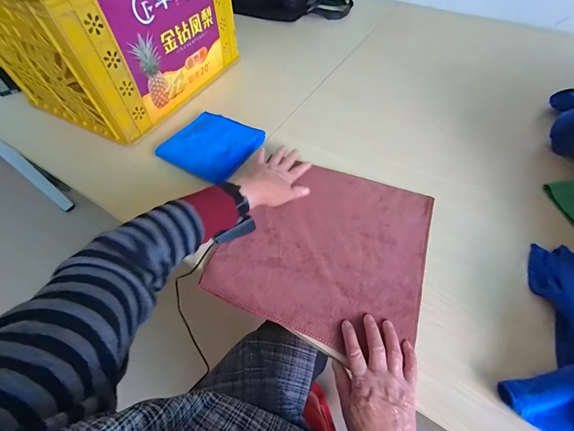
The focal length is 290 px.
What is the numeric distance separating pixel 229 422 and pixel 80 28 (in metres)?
0.62

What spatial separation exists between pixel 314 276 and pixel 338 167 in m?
0.39

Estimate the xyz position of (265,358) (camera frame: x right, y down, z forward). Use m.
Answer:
(-0.038, 0.256, 0.512)

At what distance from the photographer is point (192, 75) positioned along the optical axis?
2.446 feet

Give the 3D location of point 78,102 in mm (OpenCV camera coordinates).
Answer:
(-463, -250, 633)

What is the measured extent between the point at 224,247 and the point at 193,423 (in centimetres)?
28.2

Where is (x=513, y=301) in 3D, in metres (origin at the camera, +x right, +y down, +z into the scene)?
(0.341, 0.130, 0.429)

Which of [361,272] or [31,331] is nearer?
[31,331]

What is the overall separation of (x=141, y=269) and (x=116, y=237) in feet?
0.14

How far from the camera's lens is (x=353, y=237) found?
488 mm

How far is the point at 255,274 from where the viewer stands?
17.88 inches

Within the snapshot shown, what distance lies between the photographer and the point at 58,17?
0.46 meters

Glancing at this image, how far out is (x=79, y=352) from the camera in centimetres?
20.8

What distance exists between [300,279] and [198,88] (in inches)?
24.75

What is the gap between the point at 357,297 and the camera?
42.9 centimetres

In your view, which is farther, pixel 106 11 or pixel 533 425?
pixel 106 11

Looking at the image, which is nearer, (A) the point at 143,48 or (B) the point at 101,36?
(B) the point at 101,36

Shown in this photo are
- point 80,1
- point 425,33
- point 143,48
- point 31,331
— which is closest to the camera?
point 31,331

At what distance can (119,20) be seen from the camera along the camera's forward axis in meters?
0.53

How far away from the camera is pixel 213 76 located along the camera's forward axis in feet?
2.71

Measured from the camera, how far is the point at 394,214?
1.688 ft

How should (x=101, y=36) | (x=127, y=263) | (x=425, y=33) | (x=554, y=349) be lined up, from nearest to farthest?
1. (x=127, y=263)
2. (x=554, y=349)
3. (x=101, y=36)
4. (x=425, y=33)

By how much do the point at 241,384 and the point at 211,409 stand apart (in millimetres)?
275
